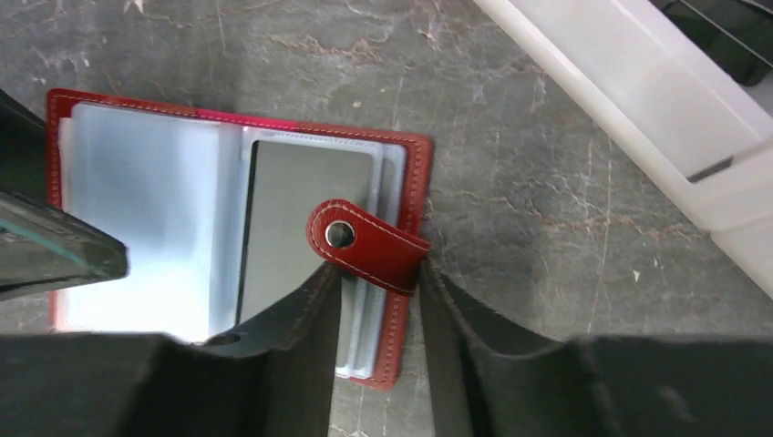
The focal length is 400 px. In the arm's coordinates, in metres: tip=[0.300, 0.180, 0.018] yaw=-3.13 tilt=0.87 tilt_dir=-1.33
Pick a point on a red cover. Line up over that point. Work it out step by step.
Red cover: at (63, 97)
Spot straight below the gripper: (380, 263)
Offset right in the image ≈ -0.130 m
Offset up in the image ≈ 0.067 m
Image right, in the arm's axes = (cos(yaw), sin(yaw)) = (cos(-3.13), sin(-3.13)) = (-1.000, -0.012)
Image up, in the arm's axes = (-sin(yaw), cos(yaw)) = (0.012, -1.000)
Move = offset right × image right + offset up × image up = -0.130 × (-1.000, -0.012) + 0.067 × (0.012, -1.000) = (0.131, -0.065) m
Target = tip + move = (0.300, 0.180) + (0.131, -0.065) = (0.431, 0.115) m
Length of the move = √(0.131² + (-0.065)²) = 0.146 m
Lined up before the move (within 0.02 m)? 0.146 ≥ 0.02, so no
